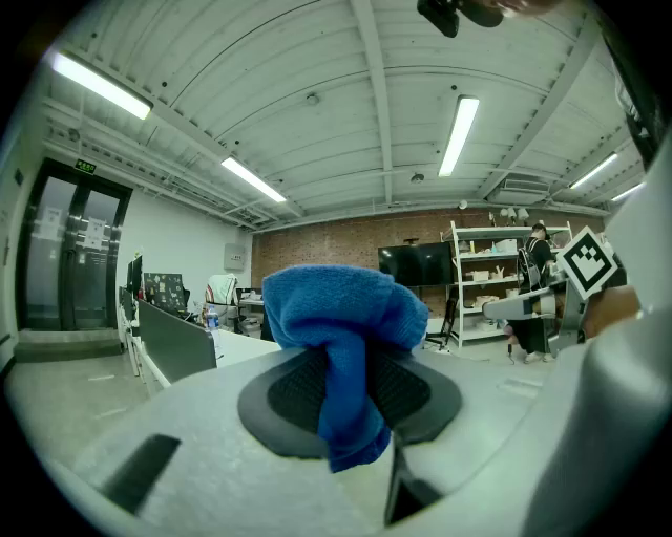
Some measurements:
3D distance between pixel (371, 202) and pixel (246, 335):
378 centimetres.
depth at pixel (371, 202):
318 centimetres.
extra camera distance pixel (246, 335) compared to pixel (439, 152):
106 centimetres.
